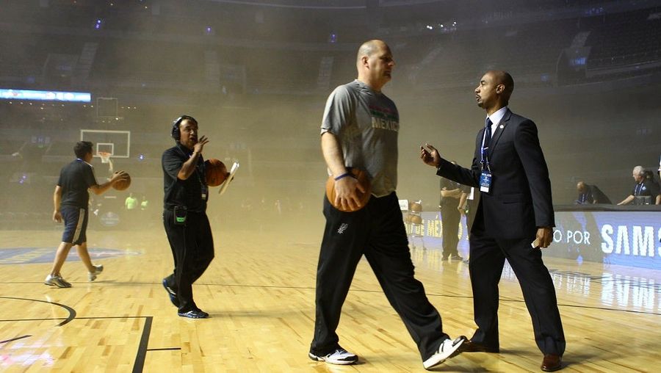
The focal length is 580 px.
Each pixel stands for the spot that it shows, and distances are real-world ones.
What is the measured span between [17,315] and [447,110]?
954 inches

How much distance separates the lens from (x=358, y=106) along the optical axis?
9.84 ft

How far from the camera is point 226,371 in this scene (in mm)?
2965

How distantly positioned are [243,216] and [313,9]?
11041 millimetres

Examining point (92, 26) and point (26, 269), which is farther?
point (92, 26)

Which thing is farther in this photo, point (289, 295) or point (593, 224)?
point (593, 224)

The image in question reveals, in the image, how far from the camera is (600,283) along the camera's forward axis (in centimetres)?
714

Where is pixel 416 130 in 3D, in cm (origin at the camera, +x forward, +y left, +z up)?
(2759, -409, 269)

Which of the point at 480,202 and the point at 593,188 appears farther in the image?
the point at 593,188

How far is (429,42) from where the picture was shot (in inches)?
1108

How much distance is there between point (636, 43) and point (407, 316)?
23.3 metres

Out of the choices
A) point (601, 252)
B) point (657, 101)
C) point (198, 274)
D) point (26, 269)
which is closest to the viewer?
point (198, 274)

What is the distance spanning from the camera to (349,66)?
3030cm

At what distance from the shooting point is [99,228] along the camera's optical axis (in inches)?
840

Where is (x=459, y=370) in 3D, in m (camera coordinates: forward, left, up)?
(3.00, -0.67, -0.96)

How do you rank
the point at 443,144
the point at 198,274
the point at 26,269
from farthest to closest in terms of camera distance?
1. the point at 443,144
2. the point at 26,269
3. the point at 198,274

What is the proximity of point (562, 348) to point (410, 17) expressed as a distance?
26904 mm

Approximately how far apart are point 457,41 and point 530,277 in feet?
83.3

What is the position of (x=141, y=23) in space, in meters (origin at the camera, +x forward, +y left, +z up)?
(28.55, 9.36, 8.09)

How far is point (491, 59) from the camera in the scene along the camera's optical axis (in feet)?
86.2

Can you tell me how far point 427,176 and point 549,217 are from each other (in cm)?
2519

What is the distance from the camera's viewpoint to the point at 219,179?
4855 mm

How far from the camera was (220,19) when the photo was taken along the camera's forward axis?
3055cm
